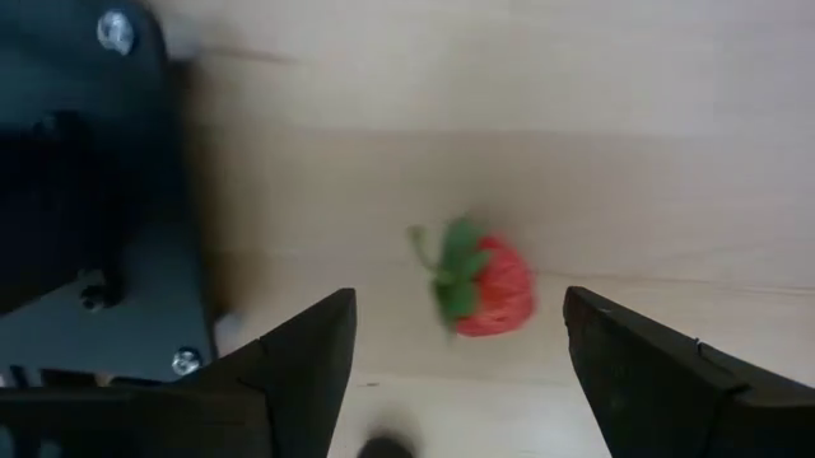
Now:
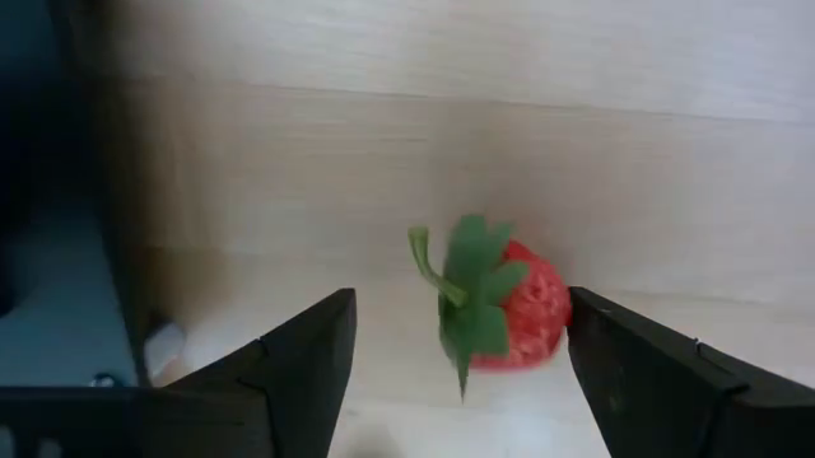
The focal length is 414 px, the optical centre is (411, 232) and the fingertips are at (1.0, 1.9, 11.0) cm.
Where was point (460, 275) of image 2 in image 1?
[449, 263]
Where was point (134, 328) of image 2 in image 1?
[207, 314]
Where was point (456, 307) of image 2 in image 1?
[445, 286]
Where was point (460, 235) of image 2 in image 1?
[451, 233]
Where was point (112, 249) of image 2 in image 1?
[195, 253]
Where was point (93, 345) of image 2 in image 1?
[178, 327]
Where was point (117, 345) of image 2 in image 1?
[196, 327]
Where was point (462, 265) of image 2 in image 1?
[450, 254]
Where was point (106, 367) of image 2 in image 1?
[187, 342]
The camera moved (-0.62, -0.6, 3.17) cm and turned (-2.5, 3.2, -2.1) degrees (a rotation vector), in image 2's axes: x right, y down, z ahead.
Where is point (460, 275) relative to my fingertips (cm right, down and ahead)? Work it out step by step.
Match in image 1: (449, 263)
Lens distortion: small
Without the rotation = (449, 263) rotated by (2.5, -3.2, 2.1) degrees = (425, 246)
Disparity in x = 425 - 460 = -35 px
Pixels from centre = 425 - 411 = 14 px
Depth = (focal length * move right - pixels from centre * move ahead) / disparity = (414 * (-0.62) - 14 * 3.17) / (-35) = (-256.68 - 44.38) / (-35) = -301.06 / (-35) = 8.6 cm
Right of the camera = (x - centre x) * depth / focal length = (460 - 411) * 8.6 / 414 = 1.0 cm
Down from the camera = (y - centre y) * depth / focal length = (275 - 232) * 8.6 / 414 = 0.9 cm
Offset = (right, down, depth) - fingertips = (1.0, 0.9, 8.6) - (1.0, 1.9, 11.0) = (0.0, -1.0, -2.4) cm
Is that point where the fingertips would close? maybe
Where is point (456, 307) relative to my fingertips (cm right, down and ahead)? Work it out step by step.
Match in image 1: (445, 286)
Lens distortion: small
Without the rotation = (445, 286) rotated by (2.5, -3.2, 2.1) degrees = (420, 268)
Disparity in y = 268 - 307 = -39 px
Pixels from centre = 268 - 232 = 36 px
Depth = (focal length * move down - pixels from centre * move ahead) / disparity = (414 * (-0.6) - 36 * 3.17) / (-39) = (-248.4 - 114.12) / (-39) = -362.52 / (-39) = 9.3 cm
Right of the camera = (x - centre x) * depth / focal length = (456 - 411) * 9.3 / 414 = 1.0 cm
Down from the camera = (y - centre y) * depth / focal length = (307 - 232) * 9.3 / 414 = 1.7 cm
Offset = (right, down, depth) - fingertips = (1.0, 1.7, 9.3) - (1.0, 1.9, 11.0) = (0.0, -0.2, -1.7) cm
Is that point where the fingertips would close? yes
